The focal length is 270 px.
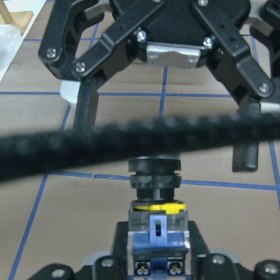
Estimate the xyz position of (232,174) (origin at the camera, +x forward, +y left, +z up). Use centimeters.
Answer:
(55.0, -18.5, -7.0)

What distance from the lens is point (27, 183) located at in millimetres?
582

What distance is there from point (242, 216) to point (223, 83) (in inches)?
15.90

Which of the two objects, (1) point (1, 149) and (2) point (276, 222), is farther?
(2) point (276, 222)

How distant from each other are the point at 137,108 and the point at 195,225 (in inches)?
21.42

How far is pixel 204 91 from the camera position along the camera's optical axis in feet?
2.232

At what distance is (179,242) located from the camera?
0.416 feet

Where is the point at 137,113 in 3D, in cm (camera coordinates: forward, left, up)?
(66.1, 0.7, 6.3)

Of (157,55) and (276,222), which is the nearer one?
(157,55)

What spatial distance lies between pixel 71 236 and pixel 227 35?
467mm

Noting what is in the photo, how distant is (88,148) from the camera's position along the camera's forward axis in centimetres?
11.4

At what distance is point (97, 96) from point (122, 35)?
37mm

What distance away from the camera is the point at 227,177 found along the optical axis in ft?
1.793

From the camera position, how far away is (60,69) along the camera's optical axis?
0.506ft

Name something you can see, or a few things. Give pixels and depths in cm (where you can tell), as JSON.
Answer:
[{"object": "button", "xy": [155, 195], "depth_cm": 13.9}, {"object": "black cable", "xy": [120, 145]}]

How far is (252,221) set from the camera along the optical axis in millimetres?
495

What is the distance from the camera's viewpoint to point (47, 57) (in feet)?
0.498
